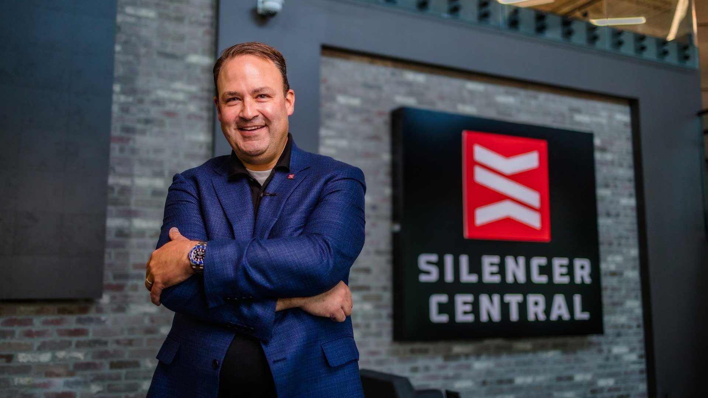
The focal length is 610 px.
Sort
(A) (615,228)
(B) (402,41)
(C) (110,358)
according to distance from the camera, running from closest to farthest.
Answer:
1. (C) (110,358)
2. (B) (402,41)
3. (A) (615,228)

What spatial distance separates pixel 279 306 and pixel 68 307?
2576mm

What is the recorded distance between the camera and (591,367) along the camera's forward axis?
5262 mm

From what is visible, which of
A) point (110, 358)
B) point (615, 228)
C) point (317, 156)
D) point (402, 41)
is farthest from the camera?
point (615, 228)

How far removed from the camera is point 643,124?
18.9 ft

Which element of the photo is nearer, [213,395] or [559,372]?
[213,395]

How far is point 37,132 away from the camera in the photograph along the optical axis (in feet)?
11.1

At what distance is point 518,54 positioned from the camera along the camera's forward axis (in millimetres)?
5191

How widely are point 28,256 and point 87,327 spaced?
0.53m

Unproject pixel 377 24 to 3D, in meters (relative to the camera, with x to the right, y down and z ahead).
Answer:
(0.17, -1.31, 4.61)

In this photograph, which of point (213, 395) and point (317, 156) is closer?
point (213, 395)

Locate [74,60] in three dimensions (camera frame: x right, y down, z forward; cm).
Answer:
(-160, -79, 352)

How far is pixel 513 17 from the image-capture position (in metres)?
5.25

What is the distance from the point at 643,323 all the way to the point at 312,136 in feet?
11.7

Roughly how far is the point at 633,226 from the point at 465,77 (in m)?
2.18

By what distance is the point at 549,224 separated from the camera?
5.05m

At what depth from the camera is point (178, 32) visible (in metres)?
4.02

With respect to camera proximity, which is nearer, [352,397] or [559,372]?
[352,397]

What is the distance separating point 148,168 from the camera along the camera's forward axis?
151 inches

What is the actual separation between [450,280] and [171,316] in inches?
78.8

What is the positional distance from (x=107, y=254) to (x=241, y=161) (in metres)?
2.39

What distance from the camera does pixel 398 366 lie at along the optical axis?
174 inches

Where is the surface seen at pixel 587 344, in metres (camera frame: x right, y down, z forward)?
(2.00, 1.25, 5.27)
